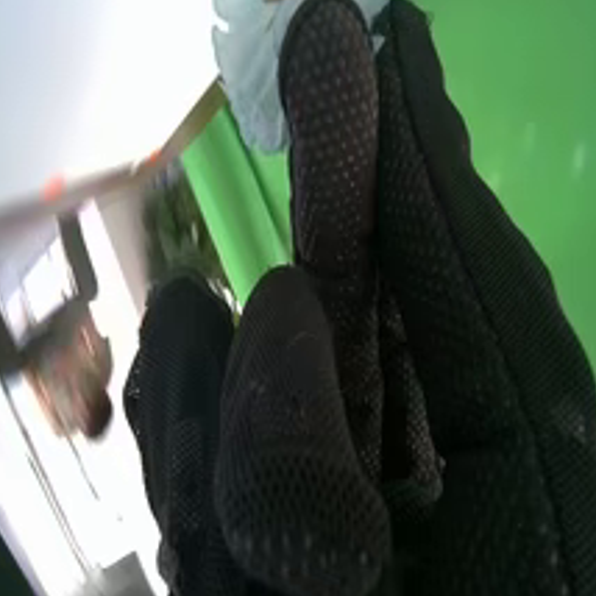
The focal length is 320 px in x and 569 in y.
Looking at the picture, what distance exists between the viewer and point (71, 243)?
6.563ft

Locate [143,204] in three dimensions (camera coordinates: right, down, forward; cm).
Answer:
(-145.9, -49.6, 296.0)

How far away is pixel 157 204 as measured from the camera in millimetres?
2938

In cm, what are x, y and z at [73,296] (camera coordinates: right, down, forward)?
(-147.7, -0.5, 205.6)

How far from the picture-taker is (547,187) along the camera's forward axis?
90.7cm

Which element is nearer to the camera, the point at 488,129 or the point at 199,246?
the point at 488,129

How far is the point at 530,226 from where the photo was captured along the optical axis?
93.4cm

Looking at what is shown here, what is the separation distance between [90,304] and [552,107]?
2.449 m

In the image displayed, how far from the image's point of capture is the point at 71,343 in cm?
212.2

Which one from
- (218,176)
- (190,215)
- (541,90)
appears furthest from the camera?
(190,215)

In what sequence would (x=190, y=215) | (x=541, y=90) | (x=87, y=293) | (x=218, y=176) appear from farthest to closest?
(x=190, y=215)
(x=87, y=293)
(x=218, y=176)
(x=541, y=90)

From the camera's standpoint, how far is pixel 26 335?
1937 millimetres

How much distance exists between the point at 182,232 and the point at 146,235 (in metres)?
0.377

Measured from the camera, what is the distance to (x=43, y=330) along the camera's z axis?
200.9 centimetres

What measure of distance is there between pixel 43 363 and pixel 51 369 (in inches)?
1.98

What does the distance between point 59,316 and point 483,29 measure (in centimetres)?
242.4

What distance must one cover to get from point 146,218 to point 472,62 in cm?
284.2

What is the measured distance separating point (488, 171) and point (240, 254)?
89.5 cm

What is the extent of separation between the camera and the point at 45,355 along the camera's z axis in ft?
6.652

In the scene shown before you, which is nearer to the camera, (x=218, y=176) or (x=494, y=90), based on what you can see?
(x=494, y=90)

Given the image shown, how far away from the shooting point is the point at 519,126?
89.5cm

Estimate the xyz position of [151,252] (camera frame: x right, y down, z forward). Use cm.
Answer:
(-140.0, -24.8, 300.4)
